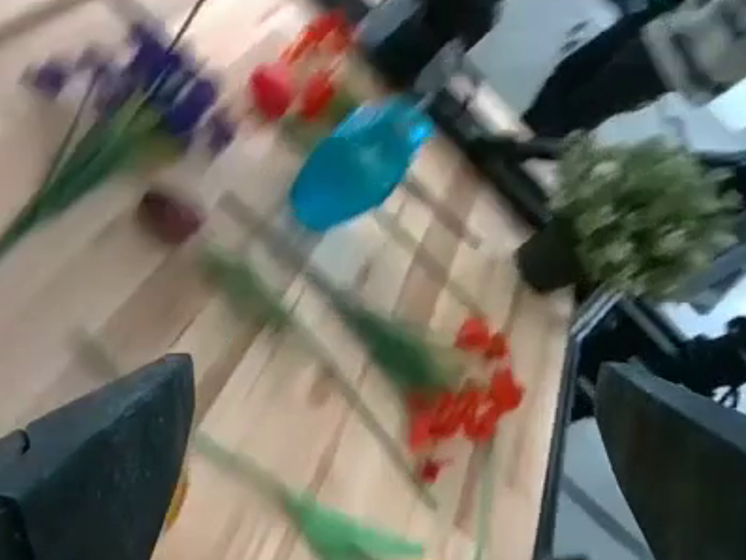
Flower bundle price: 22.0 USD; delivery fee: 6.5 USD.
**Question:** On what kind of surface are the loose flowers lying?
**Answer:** The loose flowers are lying on a wooden tabletop.

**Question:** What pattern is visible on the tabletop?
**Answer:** The tabletop has a pattern of lighter and darker strips.

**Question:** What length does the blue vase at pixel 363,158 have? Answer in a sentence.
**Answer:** Physically, the blue vase at pixel 363,158 is about 14.3cm in length.

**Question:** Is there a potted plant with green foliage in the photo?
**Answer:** Yes, there is.

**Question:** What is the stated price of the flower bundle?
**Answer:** The stated price of the flower bundle is 22.0 USD.

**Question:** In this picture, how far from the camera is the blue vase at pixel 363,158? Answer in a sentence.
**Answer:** From the lens, the blue vase at pixel 363,158 is about 47.3cm away.

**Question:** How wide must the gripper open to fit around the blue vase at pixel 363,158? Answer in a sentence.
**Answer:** The blue vase at pixel 363,158 has a width of 6.9cm.

